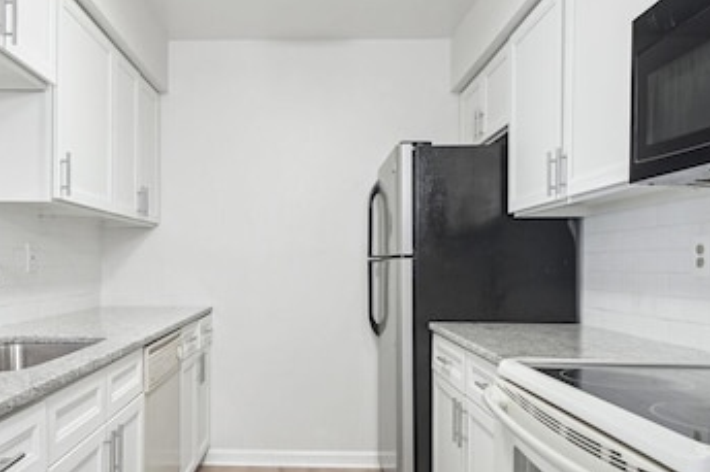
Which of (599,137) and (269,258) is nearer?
(599,137)

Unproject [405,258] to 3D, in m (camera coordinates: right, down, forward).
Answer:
(0.21, 0.11, 2.80)

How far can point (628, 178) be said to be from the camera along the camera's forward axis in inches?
69.8

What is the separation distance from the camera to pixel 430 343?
9.05 feet

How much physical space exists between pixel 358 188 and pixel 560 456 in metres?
2.71

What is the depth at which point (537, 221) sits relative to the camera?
2.85m

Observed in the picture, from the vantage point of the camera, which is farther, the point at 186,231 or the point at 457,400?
the point at 186,231

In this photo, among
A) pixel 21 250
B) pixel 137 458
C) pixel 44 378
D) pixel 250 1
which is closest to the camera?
pixel 44 378

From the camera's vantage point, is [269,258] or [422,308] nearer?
[422,308]

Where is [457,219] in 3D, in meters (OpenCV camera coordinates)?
(0.43, -0.06, 2.82)

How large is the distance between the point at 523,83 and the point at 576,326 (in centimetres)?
102

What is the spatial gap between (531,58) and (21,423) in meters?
2.25

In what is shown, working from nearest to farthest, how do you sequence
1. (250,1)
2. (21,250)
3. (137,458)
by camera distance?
(137,458), (21,250), (250,1)

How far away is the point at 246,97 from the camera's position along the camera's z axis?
12.4ft

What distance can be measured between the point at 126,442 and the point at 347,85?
2.57m

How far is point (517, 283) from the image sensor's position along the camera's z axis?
278 cm

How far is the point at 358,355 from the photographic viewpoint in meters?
3.68

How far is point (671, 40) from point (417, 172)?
4.65 ft

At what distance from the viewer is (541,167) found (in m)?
2.43

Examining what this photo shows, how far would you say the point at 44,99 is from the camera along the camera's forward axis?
2126 mm

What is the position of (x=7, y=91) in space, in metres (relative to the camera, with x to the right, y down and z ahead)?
(-1.22, -0.50, 2.10)

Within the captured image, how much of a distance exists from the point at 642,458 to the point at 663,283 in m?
1.36

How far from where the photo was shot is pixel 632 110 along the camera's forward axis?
164 cm
